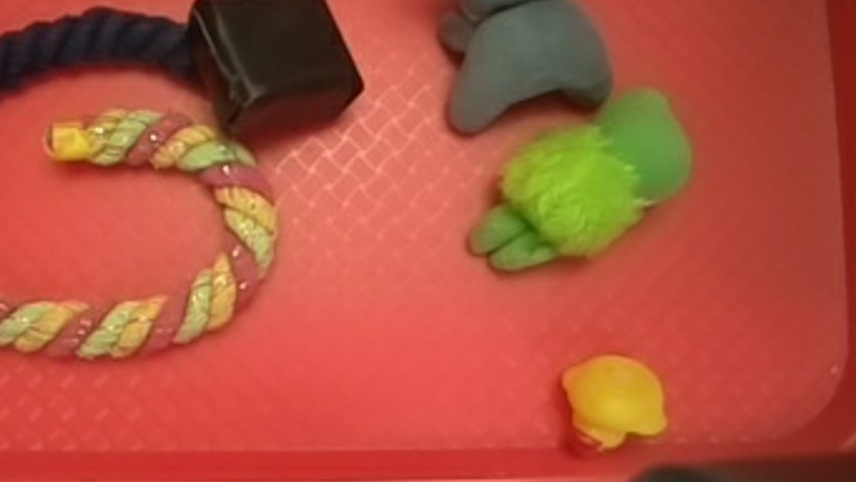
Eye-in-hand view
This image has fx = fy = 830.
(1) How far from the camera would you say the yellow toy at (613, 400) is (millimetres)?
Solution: ~273 mm
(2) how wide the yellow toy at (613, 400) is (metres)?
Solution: ~0.031 m
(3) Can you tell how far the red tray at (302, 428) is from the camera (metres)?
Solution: ~0.284 m
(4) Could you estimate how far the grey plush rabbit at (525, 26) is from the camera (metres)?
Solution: ~0.270 m
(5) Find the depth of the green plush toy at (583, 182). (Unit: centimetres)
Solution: ~26.6 cm
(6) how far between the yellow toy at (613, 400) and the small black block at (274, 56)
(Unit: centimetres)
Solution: ~15.6 cm
